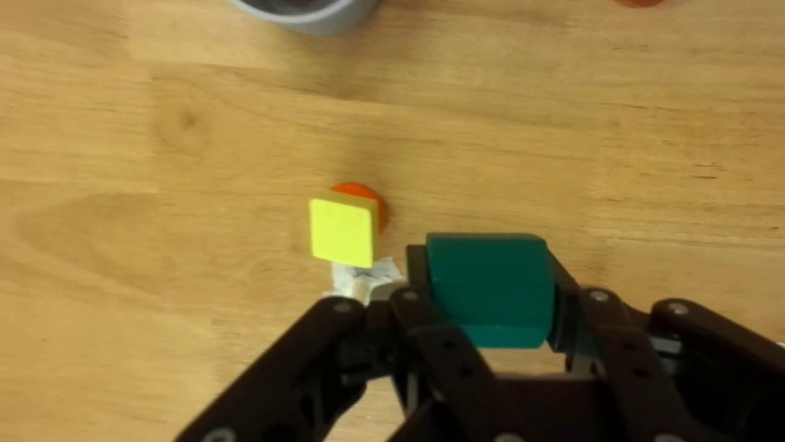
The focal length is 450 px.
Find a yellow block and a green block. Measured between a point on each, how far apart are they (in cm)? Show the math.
Yellow block: at (344, 213), depth ≈ 20.8 cm
Green block: at (492, 271), depth ≈ 14.1 cm
Gap in the image plane ≈ 5.7 cm
Depth gap = 20.8 - 14.1 = 6.7 cm
Straight-line distance = √(gap in the image plane² + depth gap²) = √(5.7² + 6.7²) = 8.8 cm
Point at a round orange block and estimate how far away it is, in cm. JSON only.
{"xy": [356, 189], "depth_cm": 24.0}
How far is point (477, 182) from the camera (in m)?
0.255
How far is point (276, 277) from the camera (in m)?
0.277
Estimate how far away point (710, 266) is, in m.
0.253
